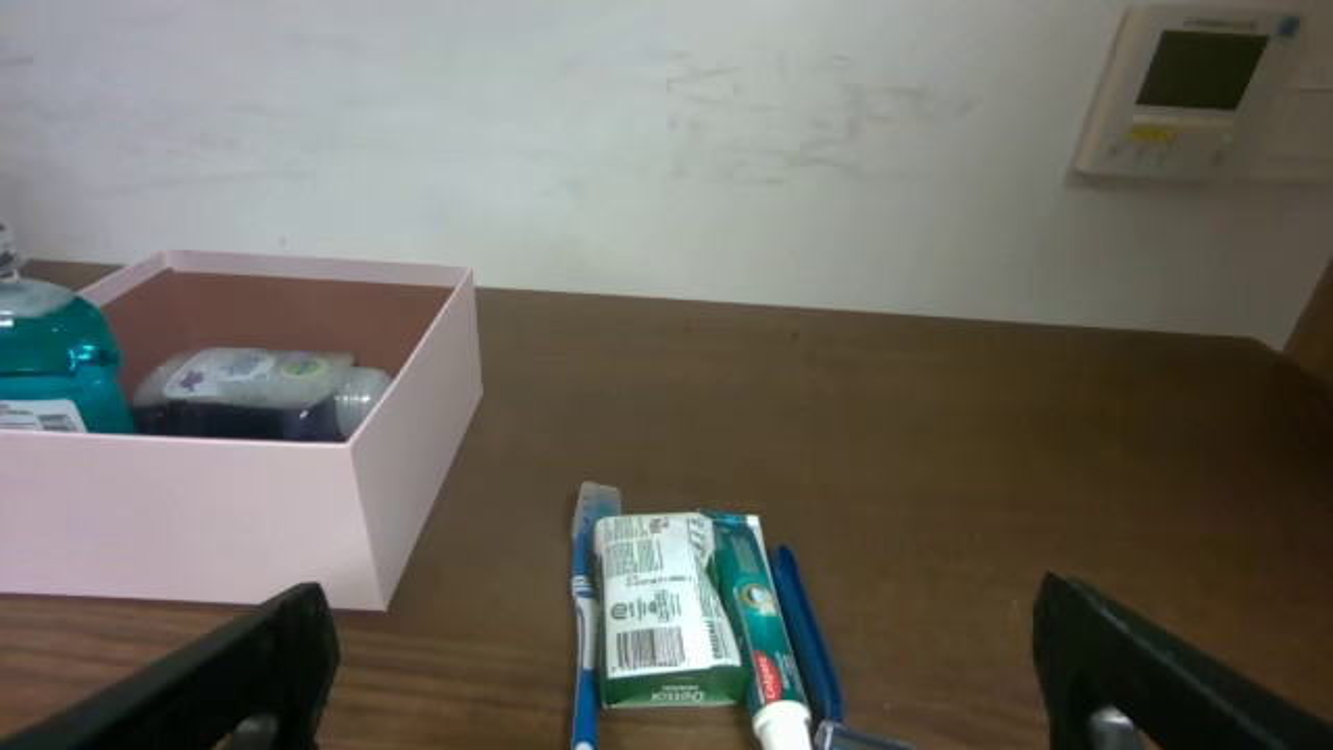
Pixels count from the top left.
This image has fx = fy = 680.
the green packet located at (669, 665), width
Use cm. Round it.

That'd be about 5 centimeters.

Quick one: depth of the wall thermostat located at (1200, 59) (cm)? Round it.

It's 52 centimeters away.

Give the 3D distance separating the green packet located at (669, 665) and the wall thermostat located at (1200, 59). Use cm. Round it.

~60 centimeters

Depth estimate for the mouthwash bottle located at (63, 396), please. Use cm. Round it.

Its depth is about 26 centimeters.

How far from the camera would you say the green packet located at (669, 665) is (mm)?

I'd say 251 millimeters.

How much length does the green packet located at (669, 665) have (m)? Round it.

Looks like 0.08 meters.

